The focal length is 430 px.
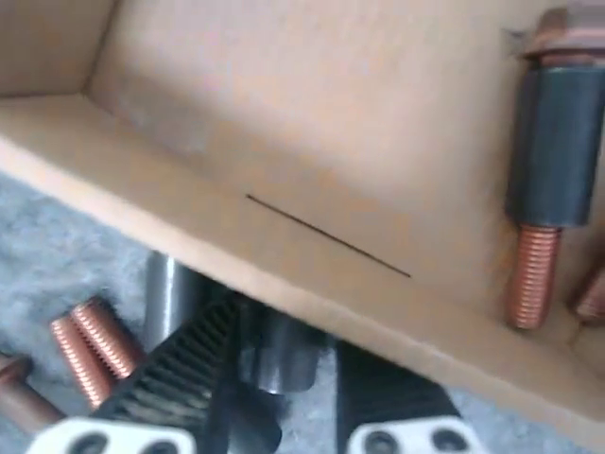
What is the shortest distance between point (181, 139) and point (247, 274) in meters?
0.058

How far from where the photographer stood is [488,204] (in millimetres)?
119

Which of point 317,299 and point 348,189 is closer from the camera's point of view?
point 317,299

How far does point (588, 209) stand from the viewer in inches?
4.21

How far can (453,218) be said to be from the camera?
12.0cm

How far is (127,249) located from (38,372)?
5.9 cm

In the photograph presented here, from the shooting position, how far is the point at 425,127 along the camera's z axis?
0.115m

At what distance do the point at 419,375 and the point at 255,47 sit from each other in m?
0.090

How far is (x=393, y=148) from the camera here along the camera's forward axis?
0.117 m

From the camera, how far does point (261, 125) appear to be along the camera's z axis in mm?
118

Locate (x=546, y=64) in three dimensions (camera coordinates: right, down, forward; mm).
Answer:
(59, -38, 102)

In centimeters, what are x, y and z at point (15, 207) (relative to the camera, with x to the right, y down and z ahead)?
(-8.8, -0.5, 13.4)

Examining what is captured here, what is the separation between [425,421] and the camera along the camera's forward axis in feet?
0.249

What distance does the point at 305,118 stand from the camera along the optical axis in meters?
0.117

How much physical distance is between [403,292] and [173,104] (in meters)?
0.080

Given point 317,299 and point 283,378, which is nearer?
point 317,299

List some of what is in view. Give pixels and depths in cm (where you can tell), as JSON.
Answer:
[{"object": "sleeve", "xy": [285, 363], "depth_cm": 12.2}, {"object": "box", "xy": [114, 181]}]
